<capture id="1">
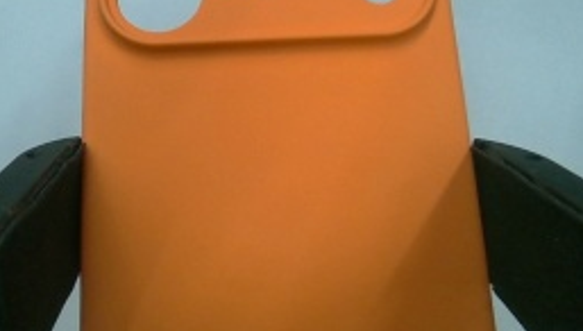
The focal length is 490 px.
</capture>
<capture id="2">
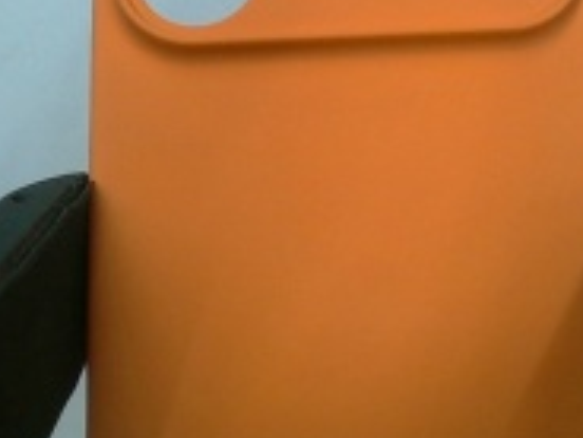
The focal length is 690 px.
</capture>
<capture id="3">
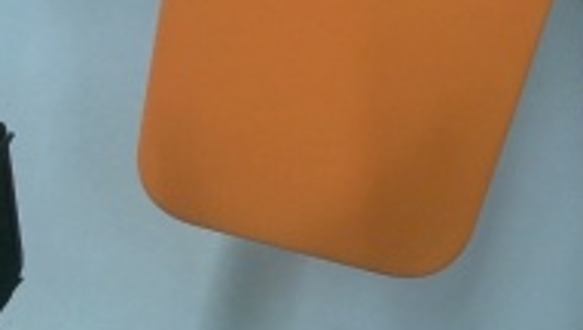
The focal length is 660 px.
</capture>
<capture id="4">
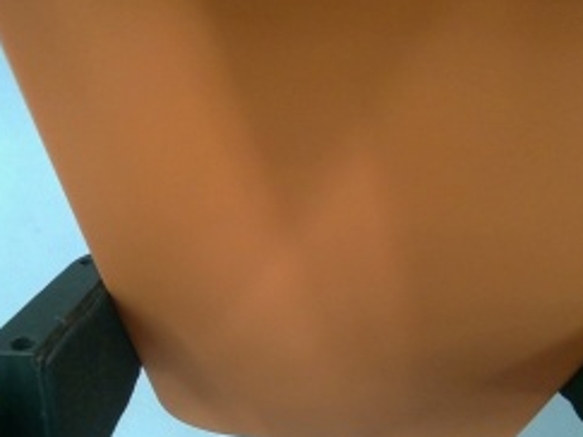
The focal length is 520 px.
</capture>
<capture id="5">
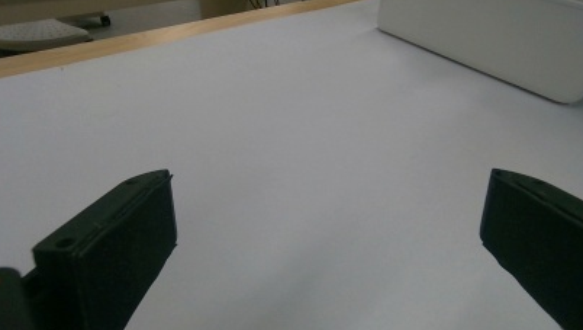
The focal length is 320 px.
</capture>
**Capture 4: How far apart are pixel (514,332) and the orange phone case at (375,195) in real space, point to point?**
~3.1 centimeters

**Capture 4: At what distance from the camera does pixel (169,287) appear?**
~6.7 centimeters

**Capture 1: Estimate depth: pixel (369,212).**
~8.4 centimeters

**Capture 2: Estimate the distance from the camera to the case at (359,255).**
~8.1 centimeters

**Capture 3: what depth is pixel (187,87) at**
~13.2 centimeters

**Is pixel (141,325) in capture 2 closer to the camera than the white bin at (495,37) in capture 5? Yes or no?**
yes

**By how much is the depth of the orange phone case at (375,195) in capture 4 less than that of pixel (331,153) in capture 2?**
3.0 centimeters

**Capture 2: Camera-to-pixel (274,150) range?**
~8.3 centimeters

